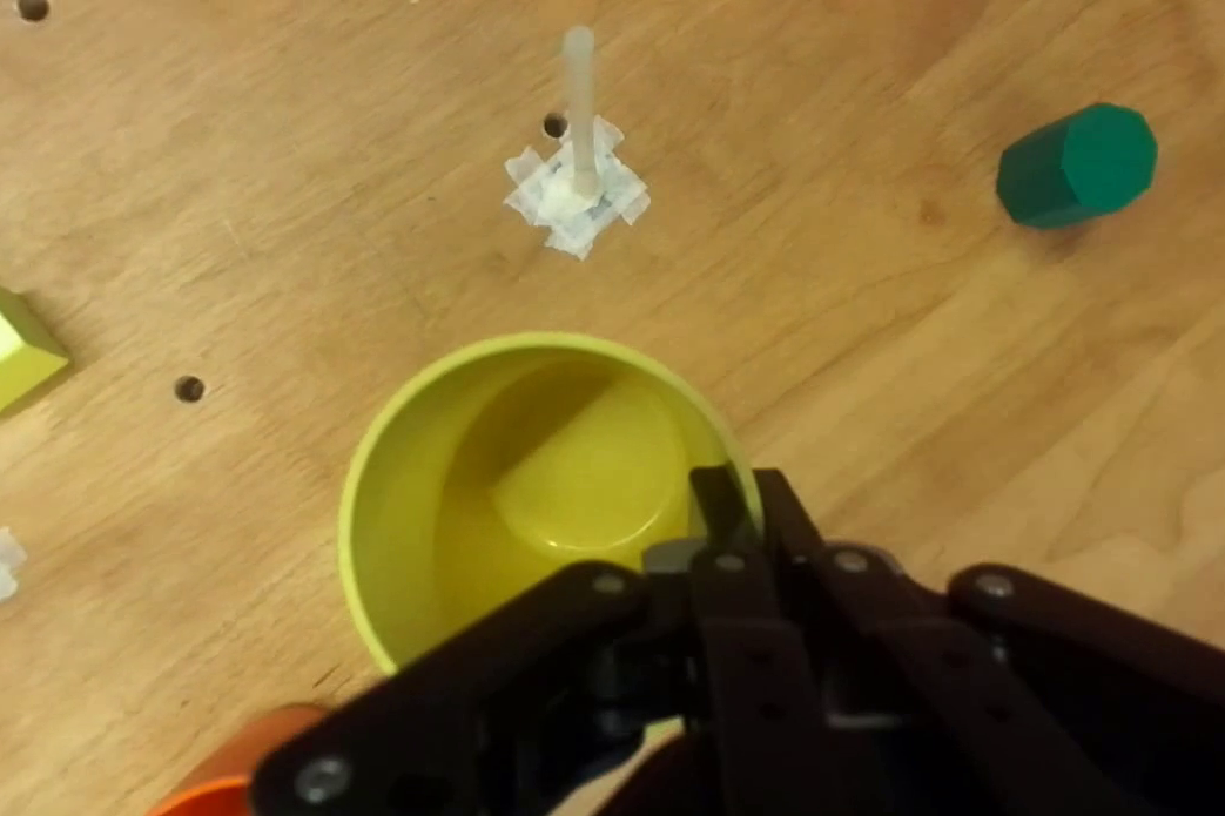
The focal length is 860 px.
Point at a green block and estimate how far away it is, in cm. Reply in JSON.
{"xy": [1078, 166], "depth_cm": 30.7}
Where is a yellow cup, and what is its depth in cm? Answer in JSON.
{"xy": [531, 450], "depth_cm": 22.0}
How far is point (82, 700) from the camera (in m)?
0.293
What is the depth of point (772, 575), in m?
0.125
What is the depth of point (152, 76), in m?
0.290
